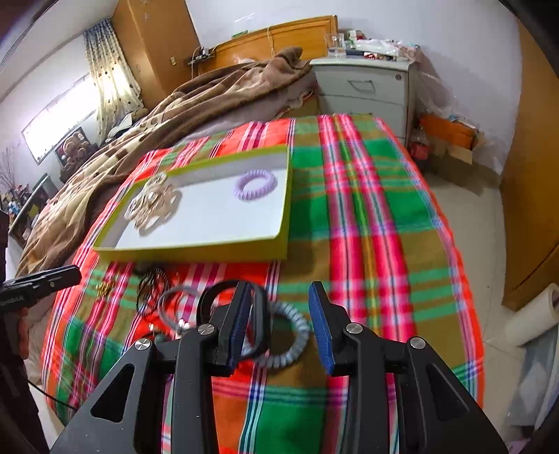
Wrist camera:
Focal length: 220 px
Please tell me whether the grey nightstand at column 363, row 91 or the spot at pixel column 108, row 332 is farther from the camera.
grey nightstand at column 363, row 91
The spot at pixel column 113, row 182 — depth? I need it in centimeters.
47.5
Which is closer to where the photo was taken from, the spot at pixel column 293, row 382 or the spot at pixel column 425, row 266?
spot at pixel column 293, row 382
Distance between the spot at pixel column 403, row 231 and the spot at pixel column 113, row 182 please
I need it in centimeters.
68.1
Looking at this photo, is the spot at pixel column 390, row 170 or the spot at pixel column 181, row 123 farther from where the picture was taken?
spot at pixel column 181, row 123
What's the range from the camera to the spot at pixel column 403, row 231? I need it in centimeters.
17.9
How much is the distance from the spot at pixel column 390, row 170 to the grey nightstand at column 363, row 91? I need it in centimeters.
66.8
